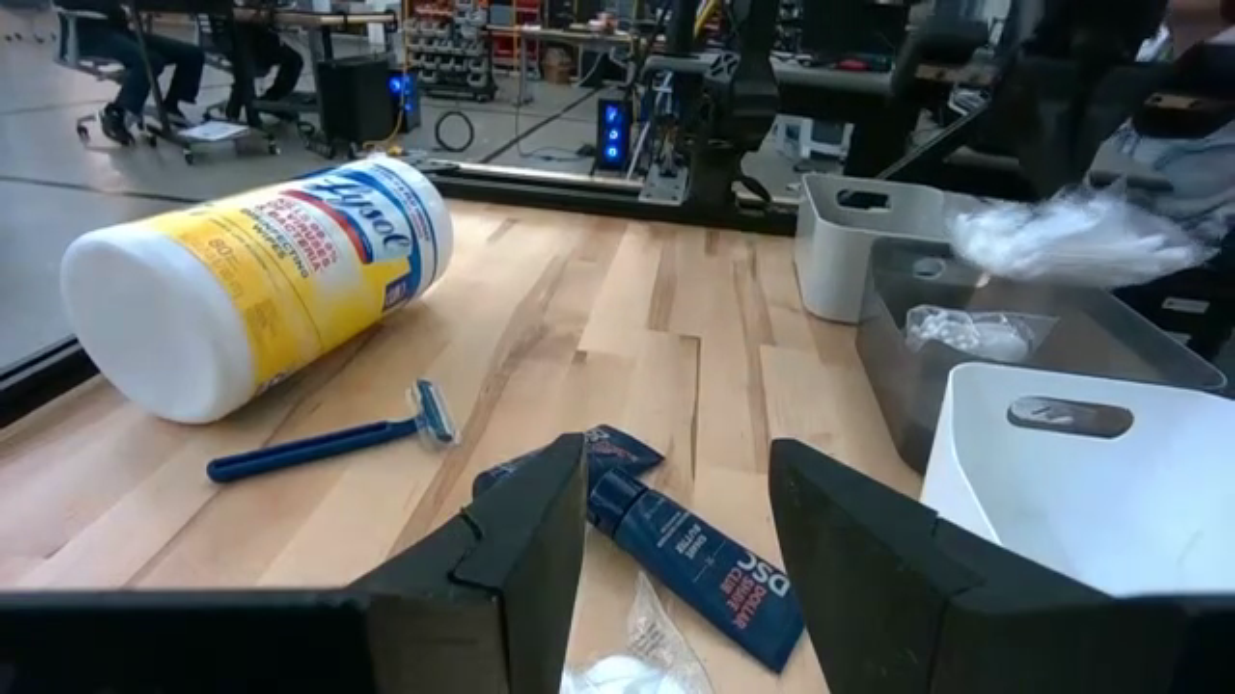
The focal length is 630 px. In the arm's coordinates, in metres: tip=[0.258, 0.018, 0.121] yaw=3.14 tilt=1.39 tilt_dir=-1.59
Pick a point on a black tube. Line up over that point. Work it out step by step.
Black tube: pixel (695, 567)
Going straight down, the gripper lands: below the picture
Offset right in the picture: about 0.032 m
Offset up in the picture: about 0.097 m
Picture right, in the arm's axes = (cos(yaw), sin(yaw)) = (cos(3.14), sin(3.14)) = (-1.000, 0.002)
Picture up, in the arm's axes = (-sin(yaw), cos(yaw)) = (-0.002, -1.000)
Move = offset right * picture right + offset up * picture up = 0.032 * (-1.000, 0.002) + 0.097 * (-0.002, -1.000) = (-0.032, -0.097) m
Goal = tip + move = (0.258, 0.018) + (-0.032, -0.097) = (0.226, -0.079) m
Distance to move = sqrt((-0.032)^2 + (-0.097)^2) = 0.102 m
Lined up already (within 0.02 m)? 0.102 >= 0.02, so no
